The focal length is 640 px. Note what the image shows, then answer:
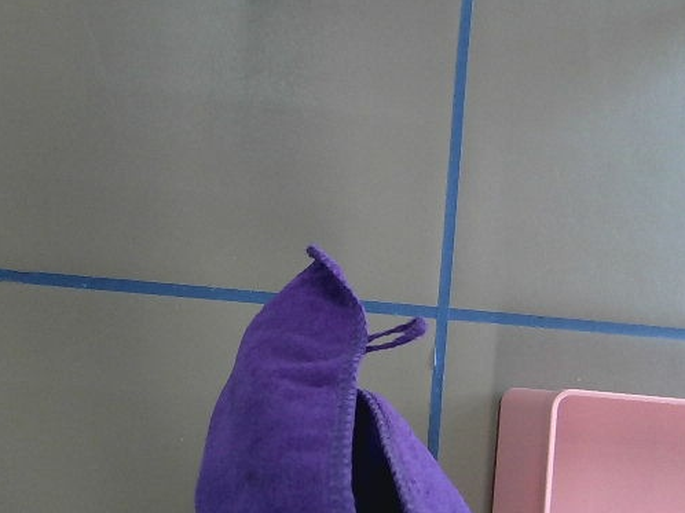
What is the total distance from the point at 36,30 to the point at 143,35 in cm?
8.2

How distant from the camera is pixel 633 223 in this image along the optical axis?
0.581 meters

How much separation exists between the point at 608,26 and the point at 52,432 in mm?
589

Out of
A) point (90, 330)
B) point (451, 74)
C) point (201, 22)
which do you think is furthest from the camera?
point (451, 74)

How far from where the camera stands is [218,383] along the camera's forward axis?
0.502m

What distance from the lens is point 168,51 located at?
1.702ft

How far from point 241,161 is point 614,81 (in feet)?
1.135

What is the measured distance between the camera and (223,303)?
1.670 ft

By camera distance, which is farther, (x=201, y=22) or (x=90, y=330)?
(x=201, y=22)

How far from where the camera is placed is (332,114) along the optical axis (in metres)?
0.539

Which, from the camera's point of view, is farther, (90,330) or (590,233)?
(590,233)

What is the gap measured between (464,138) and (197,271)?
255 mm

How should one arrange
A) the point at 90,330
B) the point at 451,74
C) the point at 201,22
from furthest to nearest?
the point at 451,74 > the point at 201,22 > the point at 90,330

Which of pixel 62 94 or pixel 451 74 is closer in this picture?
pixel 62 94

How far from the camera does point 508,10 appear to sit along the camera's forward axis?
577mm

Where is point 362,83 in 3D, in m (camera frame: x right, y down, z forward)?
(0.017, -0.147, 0.546)

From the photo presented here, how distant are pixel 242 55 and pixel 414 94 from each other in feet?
0.488

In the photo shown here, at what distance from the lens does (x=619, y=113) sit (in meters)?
0.588

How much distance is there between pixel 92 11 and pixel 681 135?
1.727 ft

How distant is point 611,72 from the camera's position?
590mm

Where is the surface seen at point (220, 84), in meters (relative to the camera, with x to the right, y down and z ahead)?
(-0.100, -0.141, 0.524)

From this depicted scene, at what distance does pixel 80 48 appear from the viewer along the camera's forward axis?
0.506 meters

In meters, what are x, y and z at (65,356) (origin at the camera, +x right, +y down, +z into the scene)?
(-0.214, 0.077, 0.483)
